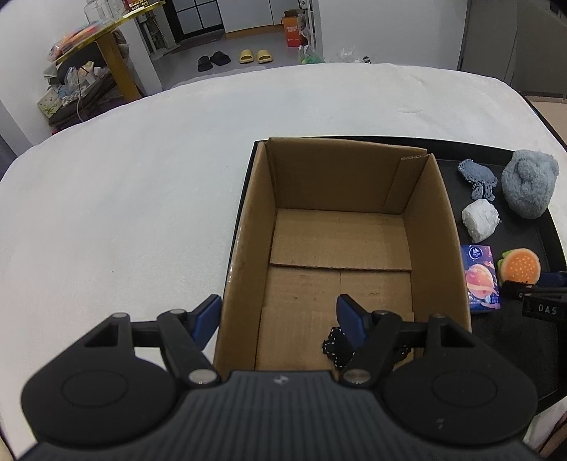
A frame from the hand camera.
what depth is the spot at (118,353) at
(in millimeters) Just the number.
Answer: 61
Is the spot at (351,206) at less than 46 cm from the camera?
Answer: yep
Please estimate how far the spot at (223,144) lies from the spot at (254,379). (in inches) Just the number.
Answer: 15.4
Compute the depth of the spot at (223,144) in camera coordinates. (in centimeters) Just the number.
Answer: 39.5
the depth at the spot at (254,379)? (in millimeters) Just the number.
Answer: 58
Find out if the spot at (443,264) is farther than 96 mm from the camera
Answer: yep
